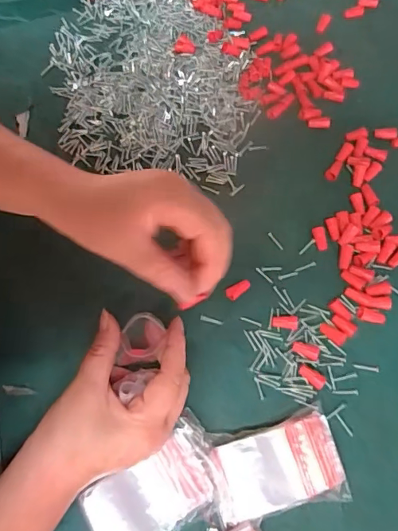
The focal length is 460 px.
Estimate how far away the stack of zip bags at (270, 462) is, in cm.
36.1
